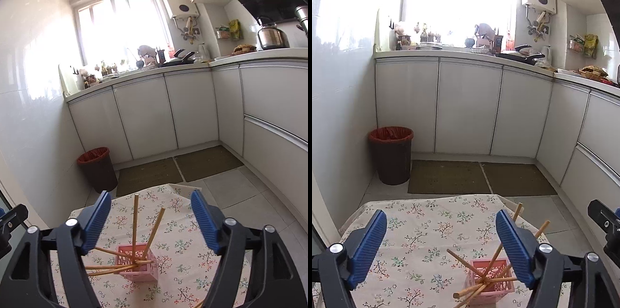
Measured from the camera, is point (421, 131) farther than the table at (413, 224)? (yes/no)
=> Yes.
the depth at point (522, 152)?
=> Roughly 1373 millimeters.
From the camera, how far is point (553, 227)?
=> Roughly 857 millimeters.
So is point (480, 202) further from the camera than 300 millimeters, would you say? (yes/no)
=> Yes.
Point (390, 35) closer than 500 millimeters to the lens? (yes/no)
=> No.
